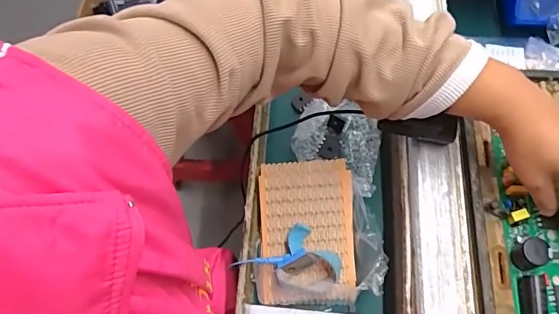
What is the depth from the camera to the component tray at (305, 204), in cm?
43.2
